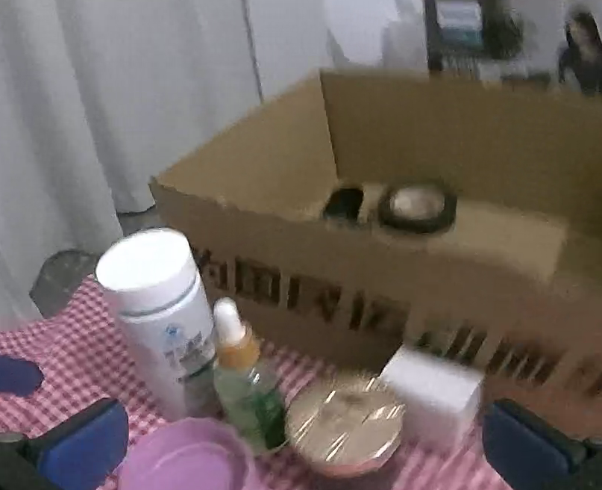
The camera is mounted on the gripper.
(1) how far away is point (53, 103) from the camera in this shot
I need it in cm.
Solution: 115.6
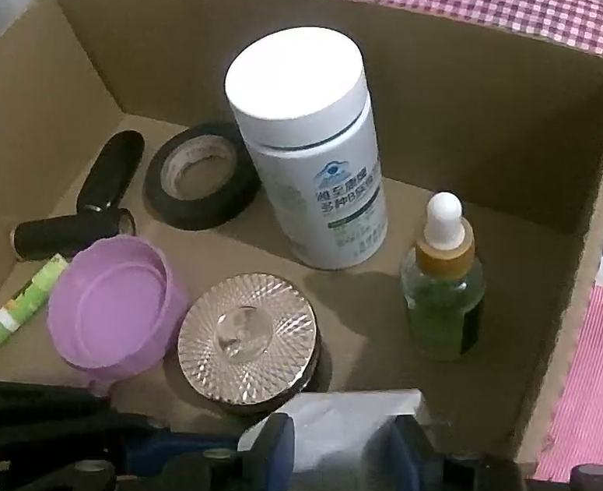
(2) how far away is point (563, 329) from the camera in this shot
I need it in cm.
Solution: 13.6
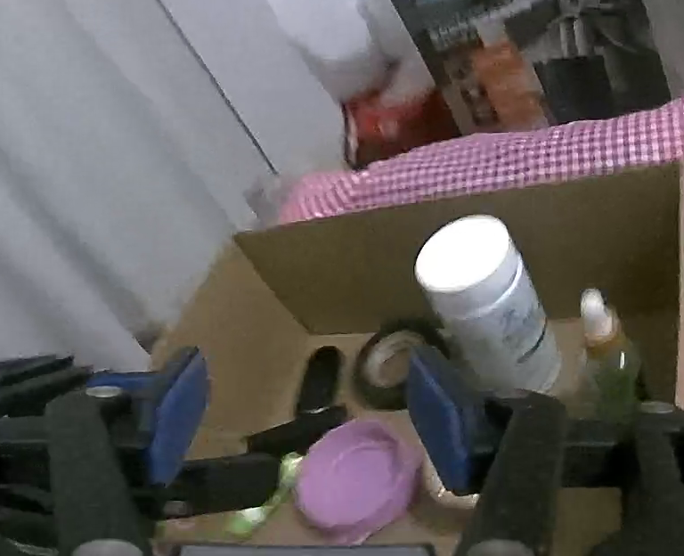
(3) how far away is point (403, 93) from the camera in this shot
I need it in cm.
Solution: 149.4
